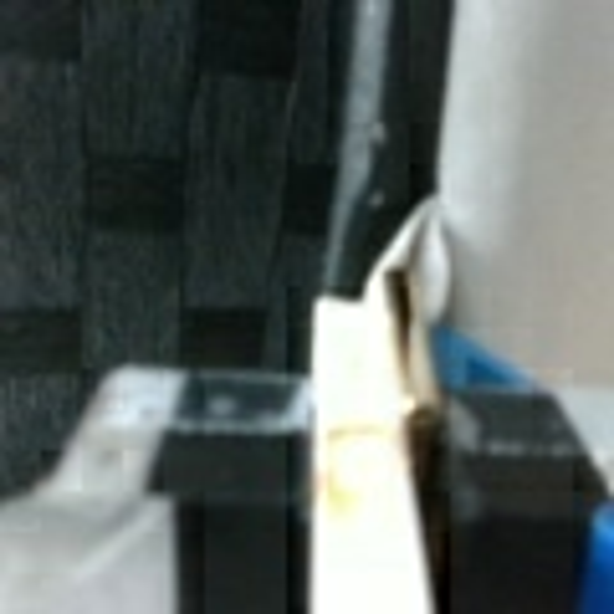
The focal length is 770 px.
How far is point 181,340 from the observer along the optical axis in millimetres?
317

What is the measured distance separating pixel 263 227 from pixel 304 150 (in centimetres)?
3.4

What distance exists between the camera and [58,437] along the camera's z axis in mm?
323

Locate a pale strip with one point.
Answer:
(360, 386)

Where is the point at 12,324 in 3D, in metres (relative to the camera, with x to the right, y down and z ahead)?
(-0.121, -0.003, 0.296)

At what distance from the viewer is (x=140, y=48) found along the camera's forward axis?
0.864ft

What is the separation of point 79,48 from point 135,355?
0.385 ft

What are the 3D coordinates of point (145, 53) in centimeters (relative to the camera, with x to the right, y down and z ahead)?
(-6.3, -9.4, 26.5)

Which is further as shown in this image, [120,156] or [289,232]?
[289,232]

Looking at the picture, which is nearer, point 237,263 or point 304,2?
point 304,2

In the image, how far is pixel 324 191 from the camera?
303 mm

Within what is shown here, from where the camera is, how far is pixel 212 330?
12.56 inches

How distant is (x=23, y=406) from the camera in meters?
0.31

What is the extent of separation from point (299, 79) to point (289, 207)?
48 millimetres

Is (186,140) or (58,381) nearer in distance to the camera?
(186,140)

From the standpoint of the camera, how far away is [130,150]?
0.911 feet

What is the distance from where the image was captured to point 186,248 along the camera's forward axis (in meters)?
0.30

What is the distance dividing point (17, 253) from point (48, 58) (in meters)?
0.07
